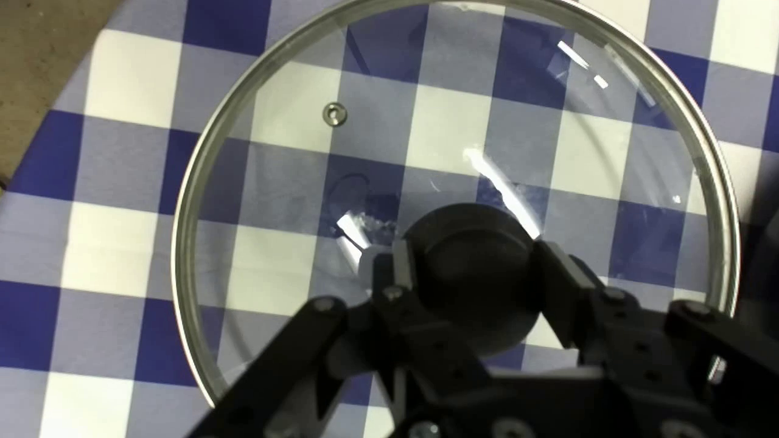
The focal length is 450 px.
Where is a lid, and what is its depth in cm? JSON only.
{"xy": [420, 107], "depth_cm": 23.8}
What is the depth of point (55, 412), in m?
0.236
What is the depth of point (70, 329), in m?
0.234
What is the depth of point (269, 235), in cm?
24.1
